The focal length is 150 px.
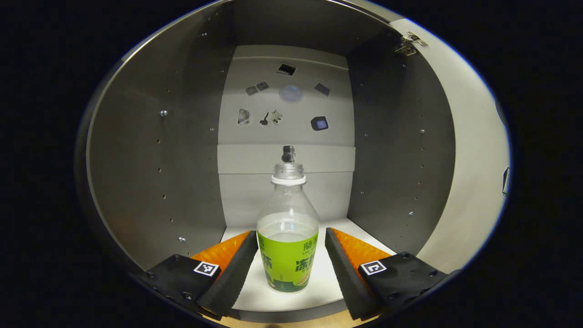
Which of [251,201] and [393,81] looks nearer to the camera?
[393,81]

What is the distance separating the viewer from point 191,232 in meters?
0.154

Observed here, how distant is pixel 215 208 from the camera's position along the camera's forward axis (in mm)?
278

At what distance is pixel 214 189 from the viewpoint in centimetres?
28.5

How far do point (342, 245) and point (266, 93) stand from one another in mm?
388

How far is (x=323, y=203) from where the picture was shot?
38.6 cm

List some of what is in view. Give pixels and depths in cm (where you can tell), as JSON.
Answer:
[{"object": "cabinet door", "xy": [469, 150]}, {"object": "white cabinet floor", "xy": [319, 284]}, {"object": "clear uncapped bottle", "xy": [288, 232]}, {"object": "small dark knob", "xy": [288, 153], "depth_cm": 35.1}]

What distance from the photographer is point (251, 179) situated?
1.114 feet

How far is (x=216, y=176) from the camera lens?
1.012 feet

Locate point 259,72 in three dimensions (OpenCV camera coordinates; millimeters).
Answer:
(-86, -293, 322)

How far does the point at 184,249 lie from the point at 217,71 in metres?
0.380

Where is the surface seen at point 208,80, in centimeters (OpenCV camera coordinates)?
(-15.8, -18.5, 20.1)

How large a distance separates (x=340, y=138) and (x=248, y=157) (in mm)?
248

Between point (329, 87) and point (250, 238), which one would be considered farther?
point (329, 87)

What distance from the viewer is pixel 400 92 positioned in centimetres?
19.3

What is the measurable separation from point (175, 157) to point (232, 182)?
0.663ft

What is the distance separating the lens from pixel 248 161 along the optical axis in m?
0.334

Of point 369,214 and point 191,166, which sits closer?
point 191,166
